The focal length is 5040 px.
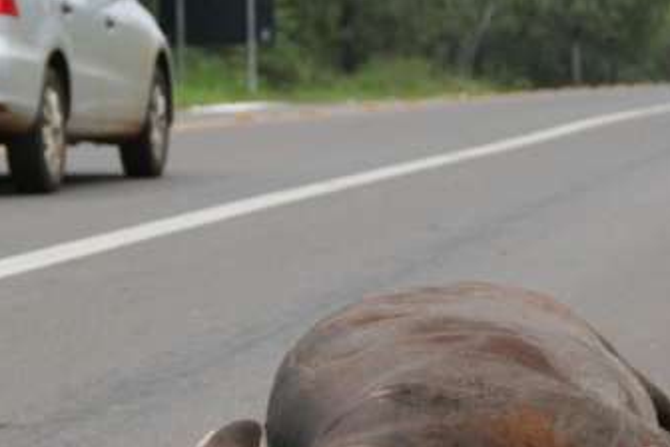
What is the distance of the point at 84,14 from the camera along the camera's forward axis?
29975 millimetres

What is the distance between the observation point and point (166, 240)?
74.9ft

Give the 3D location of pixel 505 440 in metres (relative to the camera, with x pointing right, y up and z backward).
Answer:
(0.28, -0.35, -8.28)

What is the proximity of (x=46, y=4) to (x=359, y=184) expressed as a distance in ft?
10.2

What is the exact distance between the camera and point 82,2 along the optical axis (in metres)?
30.0

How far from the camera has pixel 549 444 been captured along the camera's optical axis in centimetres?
824

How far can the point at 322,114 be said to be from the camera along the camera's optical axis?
61.8m

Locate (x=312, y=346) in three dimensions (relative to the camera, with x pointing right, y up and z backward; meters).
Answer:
(-0.04, -0.24, -9.83)

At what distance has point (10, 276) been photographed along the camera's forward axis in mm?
19620

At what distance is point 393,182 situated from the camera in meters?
31.4

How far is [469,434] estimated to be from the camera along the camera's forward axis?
8311 millimetres

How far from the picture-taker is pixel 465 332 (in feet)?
30.4

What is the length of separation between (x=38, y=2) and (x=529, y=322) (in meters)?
18.8

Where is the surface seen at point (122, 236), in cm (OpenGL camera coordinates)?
(-97, -6, -2303)

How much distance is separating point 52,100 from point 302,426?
64.2 ft

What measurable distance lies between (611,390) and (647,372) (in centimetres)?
517
